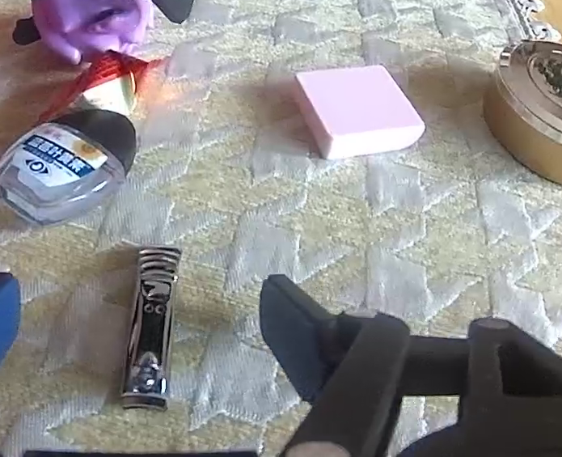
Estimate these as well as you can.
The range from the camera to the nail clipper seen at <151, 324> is 161 mm.
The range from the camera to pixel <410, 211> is 209 mm.
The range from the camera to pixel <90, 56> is 225 mm.
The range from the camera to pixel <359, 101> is 229 mm.
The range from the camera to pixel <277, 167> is 216 mm.
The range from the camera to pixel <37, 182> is 176 mm.
